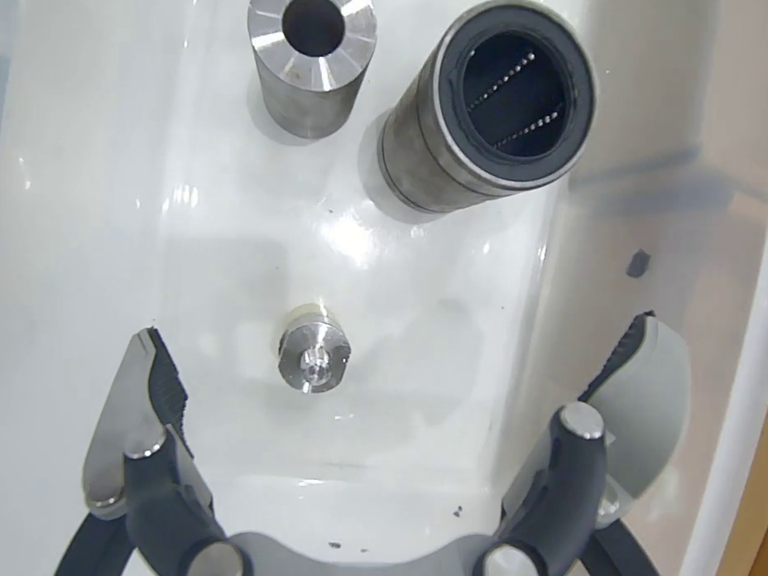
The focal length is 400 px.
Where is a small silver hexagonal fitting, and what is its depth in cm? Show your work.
Location: (313, 360)
Opposite edges: (280, 338), (347, 360)
Size in pixels = √((347 − 280)² + (360 − 338)²) = 71 px
Actual size ≈ 2.4 cm
Depth = focal length × actual size / size in pixels = 400 × 2.4 / 71 = 13.5 cm
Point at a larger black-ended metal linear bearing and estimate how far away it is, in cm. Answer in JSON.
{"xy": [494, 123], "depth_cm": 14.6}
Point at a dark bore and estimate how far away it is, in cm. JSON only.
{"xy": [314, 24], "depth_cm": 11.7}
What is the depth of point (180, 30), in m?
0.149
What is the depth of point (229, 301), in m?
0.168
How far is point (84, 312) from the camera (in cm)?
15.7
